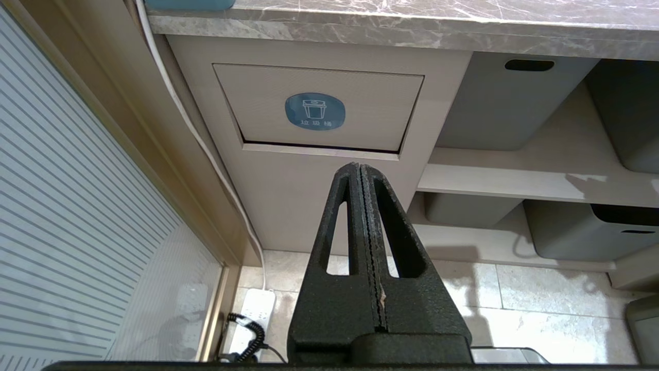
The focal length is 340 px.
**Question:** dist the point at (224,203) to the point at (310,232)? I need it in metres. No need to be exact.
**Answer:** 0.29 m

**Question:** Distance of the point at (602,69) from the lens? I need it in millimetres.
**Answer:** 846 mm

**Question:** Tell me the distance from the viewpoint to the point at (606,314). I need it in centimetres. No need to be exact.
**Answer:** 104 cm

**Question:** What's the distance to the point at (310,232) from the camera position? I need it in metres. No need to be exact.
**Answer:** 0.99 m

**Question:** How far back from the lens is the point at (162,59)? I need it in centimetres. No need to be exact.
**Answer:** 45 cm

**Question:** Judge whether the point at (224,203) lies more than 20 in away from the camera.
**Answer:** yes

